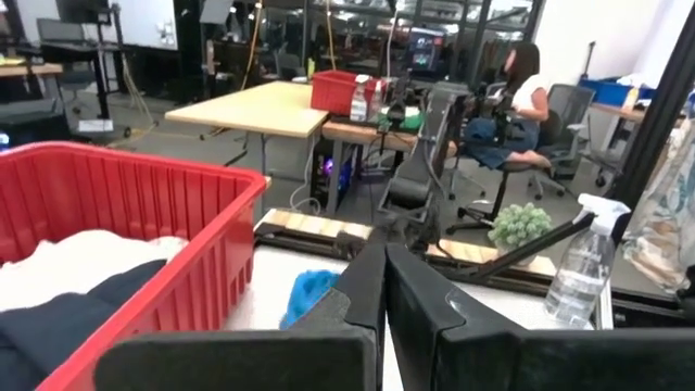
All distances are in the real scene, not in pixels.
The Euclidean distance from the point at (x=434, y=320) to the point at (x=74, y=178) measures 78.3 centimeters.
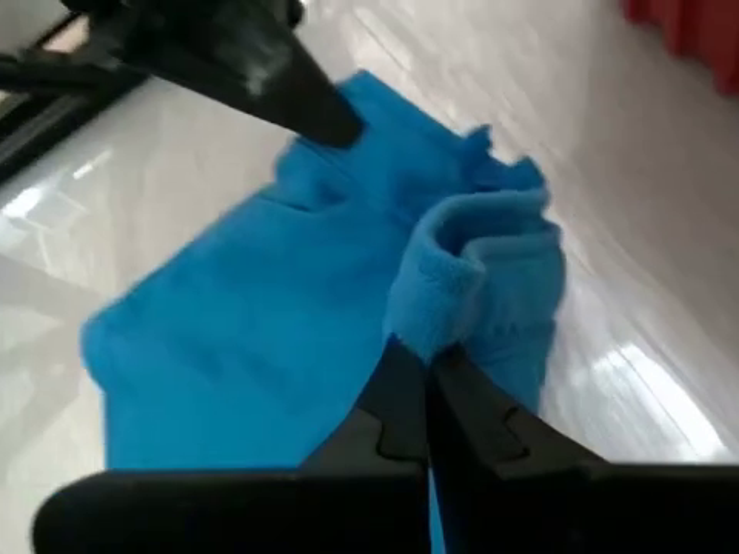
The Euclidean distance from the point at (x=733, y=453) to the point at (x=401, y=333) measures 15.2 centimeters.
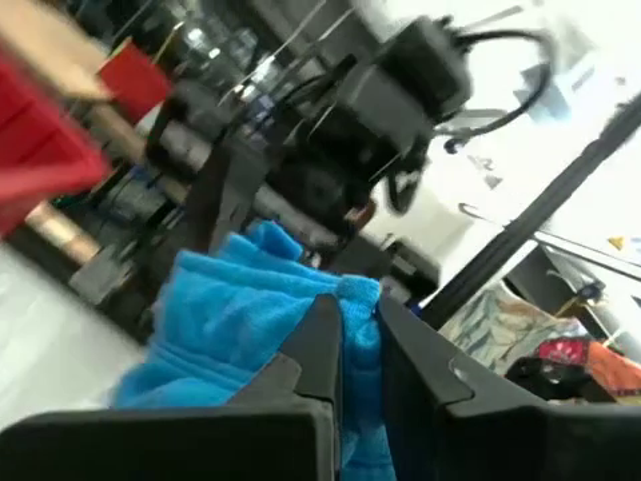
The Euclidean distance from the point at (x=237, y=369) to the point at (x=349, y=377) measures 3.5 centimeters.
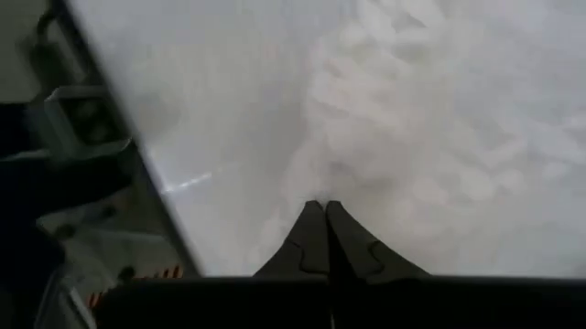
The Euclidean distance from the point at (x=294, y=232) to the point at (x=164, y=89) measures 17.2 centimeters.
